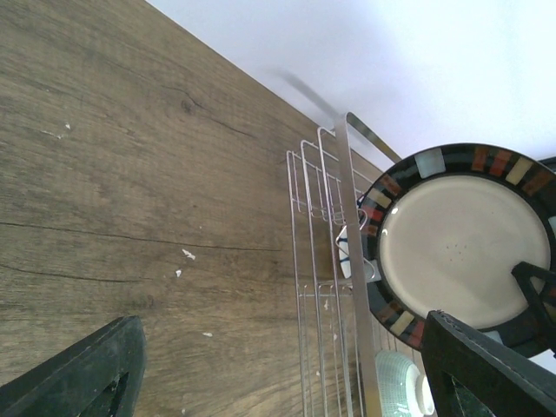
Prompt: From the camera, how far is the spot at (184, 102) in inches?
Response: About 13.1 in.

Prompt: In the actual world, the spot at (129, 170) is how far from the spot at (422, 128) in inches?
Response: About 20.2 in.

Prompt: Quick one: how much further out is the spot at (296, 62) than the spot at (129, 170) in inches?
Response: About 5.9 in.

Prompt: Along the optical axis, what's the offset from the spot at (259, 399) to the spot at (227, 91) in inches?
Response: About 2.6 in.

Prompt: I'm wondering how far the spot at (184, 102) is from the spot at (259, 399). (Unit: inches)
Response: About 11.7 in.

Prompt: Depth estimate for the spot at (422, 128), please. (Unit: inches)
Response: About 23.7 in.

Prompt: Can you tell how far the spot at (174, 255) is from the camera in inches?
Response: About 11.2 in.

